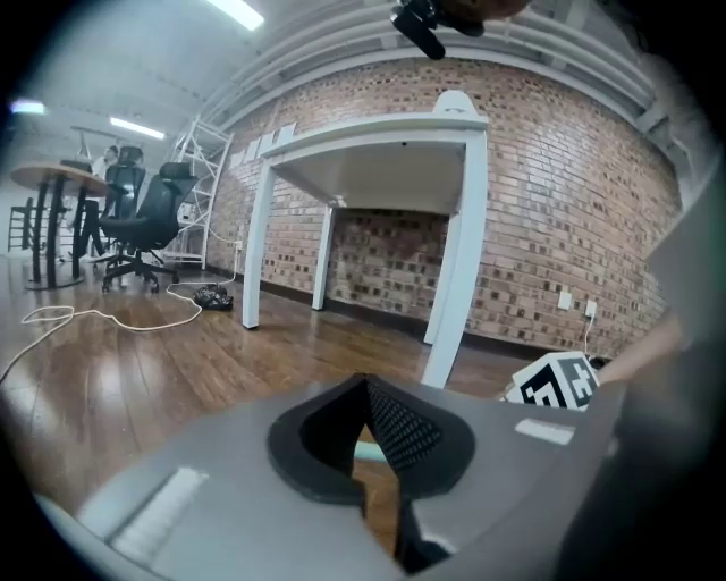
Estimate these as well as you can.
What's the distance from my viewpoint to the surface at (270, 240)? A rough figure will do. about 134 centimetres
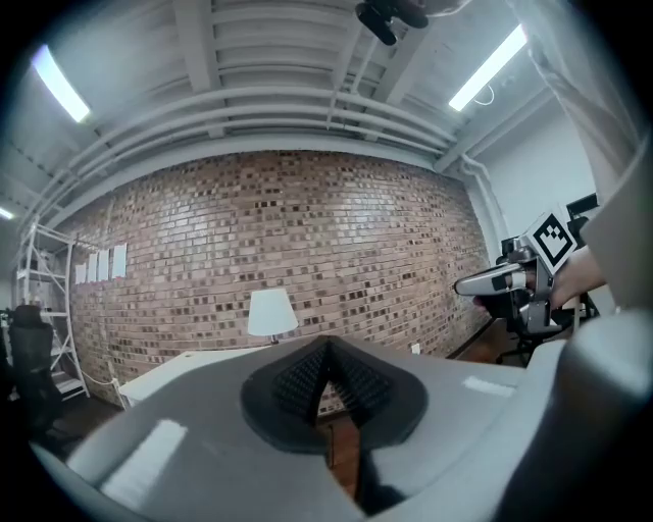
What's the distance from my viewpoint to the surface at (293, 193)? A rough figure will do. about 118 centimetres
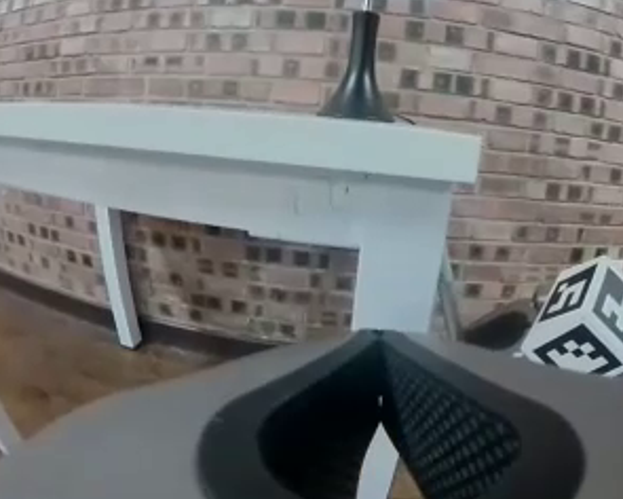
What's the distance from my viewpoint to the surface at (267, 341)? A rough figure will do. about 100 centimetres
